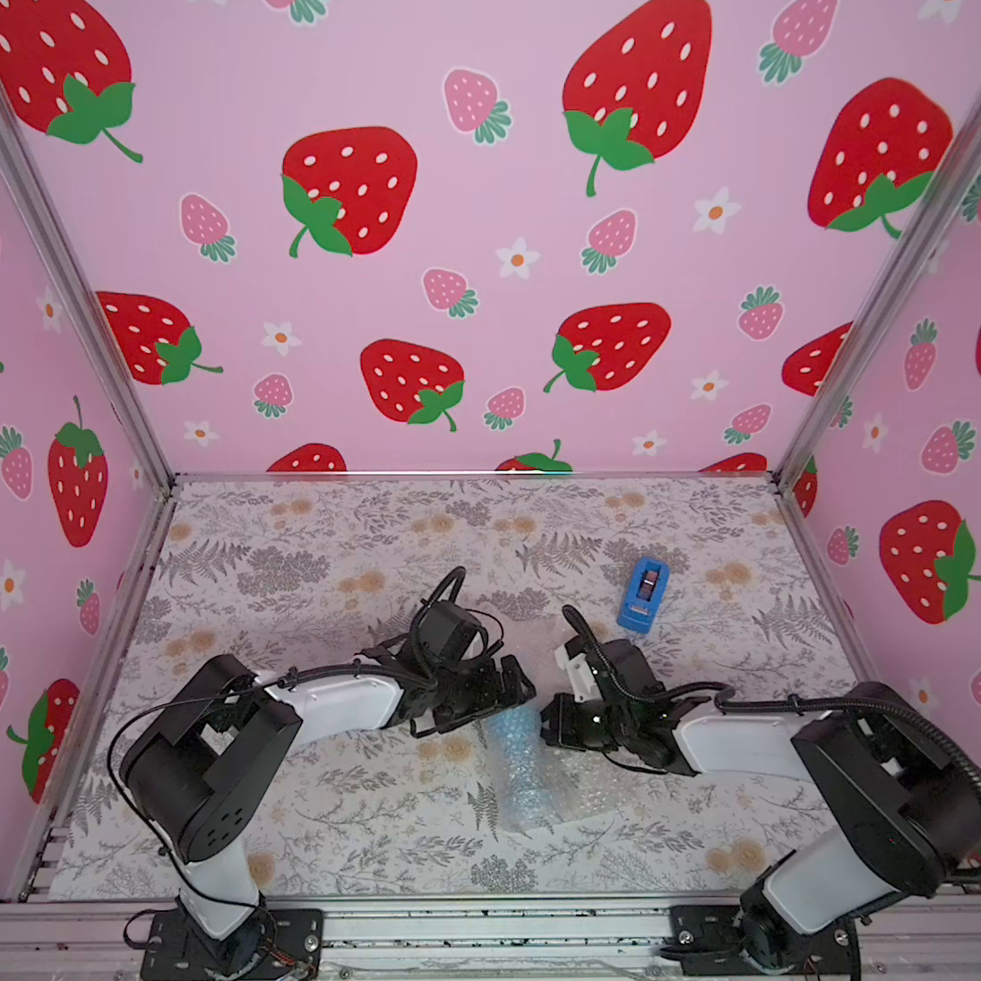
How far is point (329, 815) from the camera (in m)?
0.853
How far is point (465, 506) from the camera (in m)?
1.202
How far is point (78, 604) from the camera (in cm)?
100.0
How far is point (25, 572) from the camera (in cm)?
86.5
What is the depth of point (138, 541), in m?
1.202
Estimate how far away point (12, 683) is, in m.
0.833
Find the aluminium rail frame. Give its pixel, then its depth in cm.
(417, 942), 77.0 cm
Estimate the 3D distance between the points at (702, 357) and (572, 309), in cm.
24.4
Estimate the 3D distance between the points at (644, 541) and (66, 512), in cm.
92.9
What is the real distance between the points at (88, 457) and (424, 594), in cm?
57.3
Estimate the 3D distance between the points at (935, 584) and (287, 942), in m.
0.951
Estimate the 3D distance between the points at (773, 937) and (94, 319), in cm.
117.9
